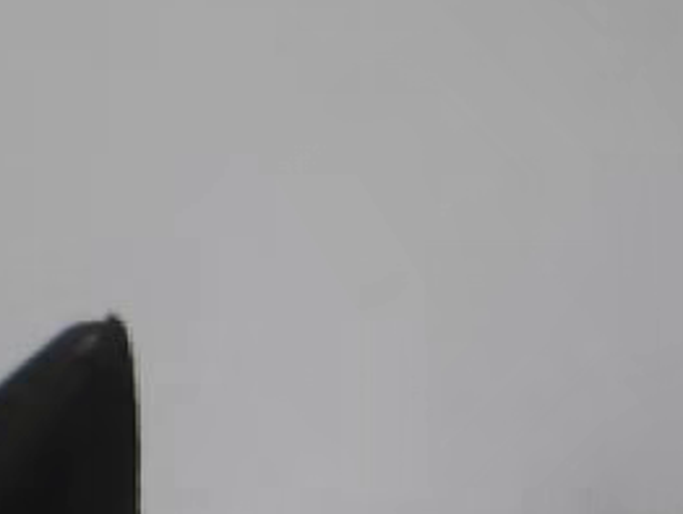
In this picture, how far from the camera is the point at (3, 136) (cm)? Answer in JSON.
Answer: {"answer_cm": 42.4}
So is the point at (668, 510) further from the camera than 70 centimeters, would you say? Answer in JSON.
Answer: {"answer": false}
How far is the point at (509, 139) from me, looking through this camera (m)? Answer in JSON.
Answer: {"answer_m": 0.410}
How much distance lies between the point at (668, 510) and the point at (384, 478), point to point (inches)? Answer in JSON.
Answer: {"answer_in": 3.0}
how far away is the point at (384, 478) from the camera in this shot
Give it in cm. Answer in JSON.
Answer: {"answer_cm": 36.0}
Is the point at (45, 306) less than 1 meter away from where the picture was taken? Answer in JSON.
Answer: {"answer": true}
